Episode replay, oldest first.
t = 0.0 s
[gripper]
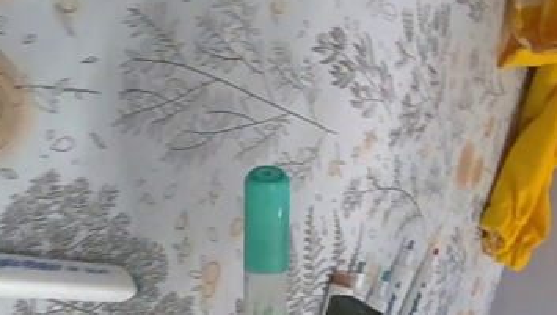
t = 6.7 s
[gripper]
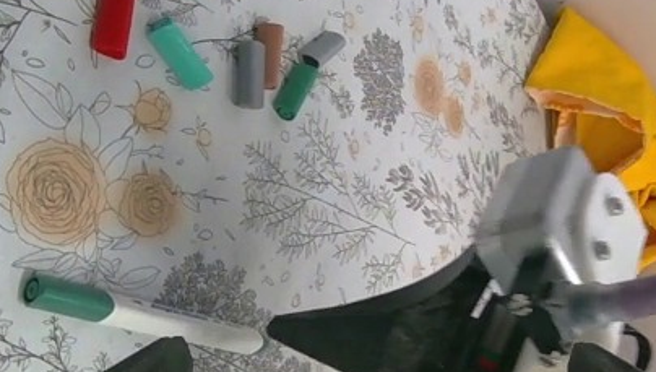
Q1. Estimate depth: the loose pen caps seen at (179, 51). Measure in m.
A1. Approximately 0.307 m.

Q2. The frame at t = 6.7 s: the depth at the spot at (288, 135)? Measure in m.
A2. Approximately 0.372 m.

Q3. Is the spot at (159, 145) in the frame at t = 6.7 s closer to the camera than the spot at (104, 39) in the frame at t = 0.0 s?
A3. No.

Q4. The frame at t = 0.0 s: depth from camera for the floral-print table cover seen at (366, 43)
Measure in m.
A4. Approximately 0.376 m.

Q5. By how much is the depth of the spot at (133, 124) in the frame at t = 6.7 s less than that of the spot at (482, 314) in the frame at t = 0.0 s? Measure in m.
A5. 0.446 m.

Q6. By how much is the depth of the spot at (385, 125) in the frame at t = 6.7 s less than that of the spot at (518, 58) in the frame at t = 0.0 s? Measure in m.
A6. 0.134 m.

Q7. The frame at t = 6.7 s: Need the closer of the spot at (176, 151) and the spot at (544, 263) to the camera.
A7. The spot at (544, 263).

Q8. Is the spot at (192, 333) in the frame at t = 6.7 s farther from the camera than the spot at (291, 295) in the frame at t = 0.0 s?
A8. No.

